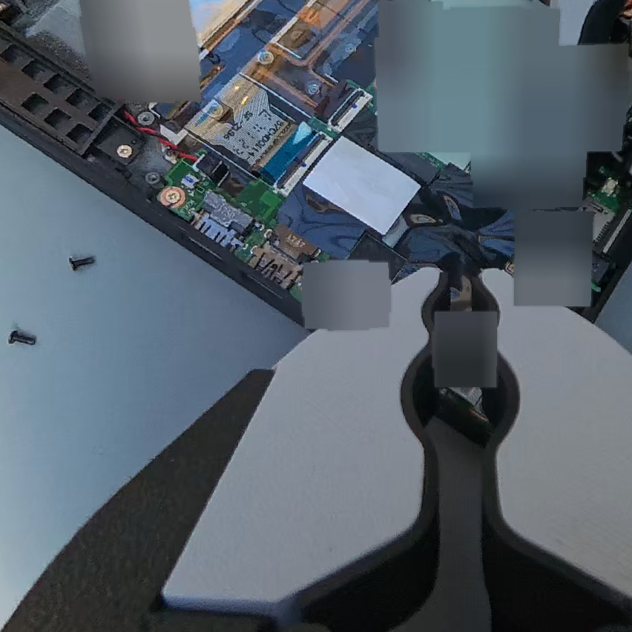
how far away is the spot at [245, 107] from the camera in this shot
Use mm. The range from the camera to the spot at [245, 107] is 192 mm.
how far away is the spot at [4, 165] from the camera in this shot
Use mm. The range from the camera to the spot at [4, 165] is 204 mm.
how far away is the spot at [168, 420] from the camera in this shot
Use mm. The range from the camera to the spot at [168, 420] is 178 mm.
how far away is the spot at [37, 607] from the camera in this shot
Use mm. The range from the camera to the spot at [37, 607] is 71 mm.
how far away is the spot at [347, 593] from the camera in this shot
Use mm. The range from the camera to the spot at [347, 593] is 66 mm.
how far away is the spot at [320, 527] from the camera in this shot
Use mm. The range from the camera to the spot at [320, 527] is 72 mm.
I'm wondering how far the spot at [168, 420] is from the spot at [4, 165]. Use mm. The direct distance between the spot at [4, 165] and the spot at [168, 420] works out to 91 mm.
